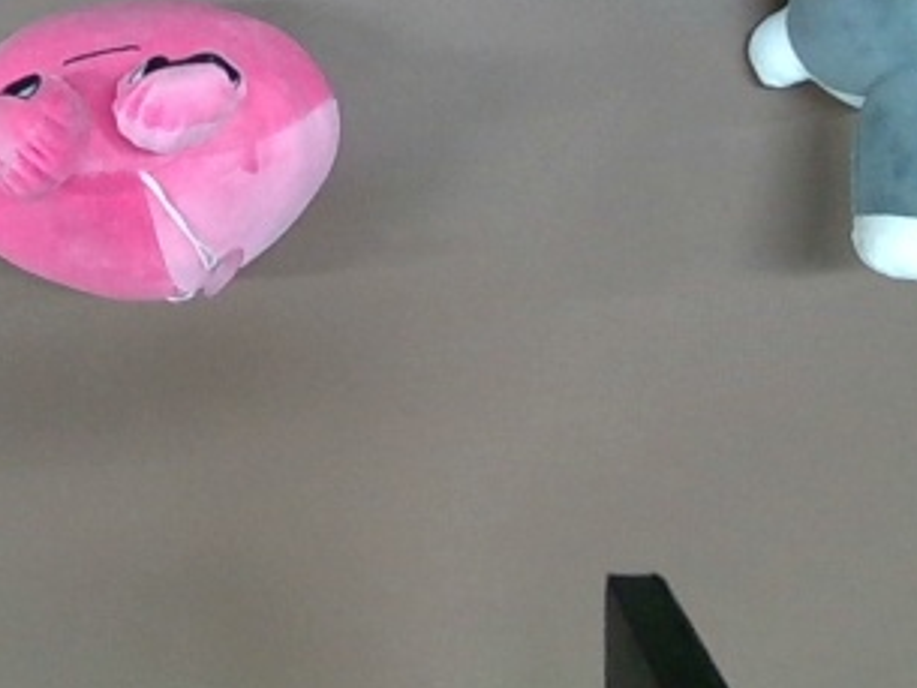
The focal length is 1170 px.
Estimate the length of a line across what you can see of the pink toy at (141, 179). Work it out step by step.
Real size ≈ 13.7 cm
Opposite edges: (141, 1), (141, 298)
Size in the image = 298 - 1 = 297 px
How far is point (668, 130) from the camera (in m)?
0.636
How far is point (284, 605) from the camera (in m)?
0.689
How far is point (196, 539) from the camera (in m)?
0.683
